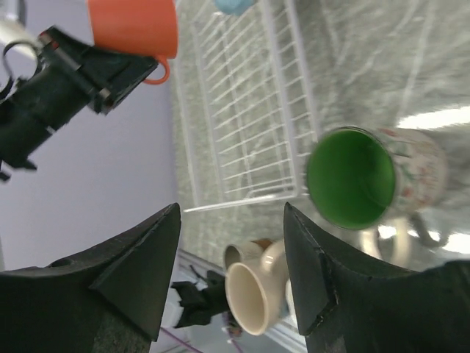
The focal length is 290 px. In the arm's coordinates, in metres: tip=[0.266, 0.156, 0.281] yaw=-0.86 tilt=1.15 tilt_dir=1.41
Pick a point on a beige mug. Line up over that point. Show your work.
Beige mug: pixel (245, 294)
Spot straight below the gripper: (406, 183)
Gap right in the image ≈ -0.207 m
Gap up in the image ≈ -0.186 m
Image right, in the arm's axes = (cos(yaw), sin(yaw)) = (cos(-0.86), sin(-0.86)) = (0.652, -0.758)
Image up, in the arm's axes = (-sin(yaw), cos(yaw)) = (0.758, 0.652)
Move = gap right × image right + gap up × image up = -0.207 × (0.652, -0.758) + (-0.186) × (0.758, 0.652) = (-0.276, 0.036) m
Goal = tip + move = (0.266, 0.156) + (-0.276, 0.036) = (-0.010, 0.192) m
Distance to move = √((-0.276)² + 0.036²) = 0.278 m
Lined up to begin with (within 0.02 m)? 0.278 ≥ 0.02, so no
